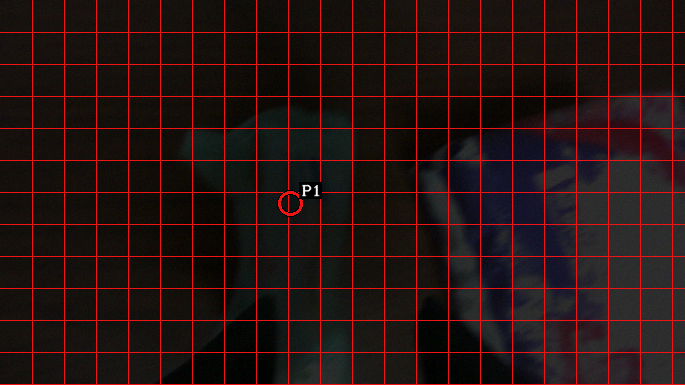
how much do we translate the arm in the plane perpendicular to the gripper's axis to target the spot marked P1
1.7 cm left and 1.9 cm up, then it's aligned.
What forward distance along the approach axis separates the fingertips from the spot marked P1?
About 3.0 cm, forward only.
